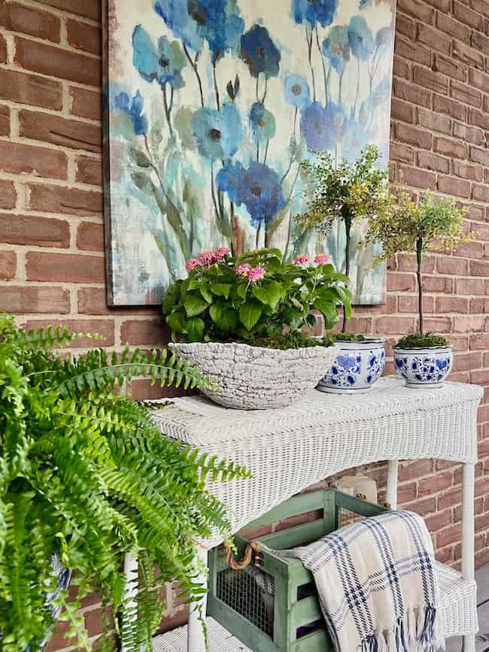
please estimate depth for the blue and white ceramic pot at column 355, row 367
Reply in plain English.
The depth of the blue and white ceramic pot at column 355, row 367 is 206.0 centimetres.
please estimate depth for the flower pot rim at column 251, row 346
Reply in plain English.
The depth of the flower pot rim at column 251, row 346 is 181.4 centimetres.
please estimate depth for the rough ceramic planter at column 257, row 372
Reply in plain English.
The depth of the rough ceramic planter at column 257, row 372 is 180.6 centimetres.
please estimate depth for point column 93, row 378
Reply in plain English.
The depth of point column 93, row 378 is 155.0 centimetres.
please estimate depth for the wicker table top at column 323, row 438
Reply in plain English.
The depth of the wicker table top at column 323, row 438 is 188.3 centimetres.
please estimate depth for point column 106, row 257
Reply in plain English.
The depth of point column 106, row 257 is 196.8 centimetres.
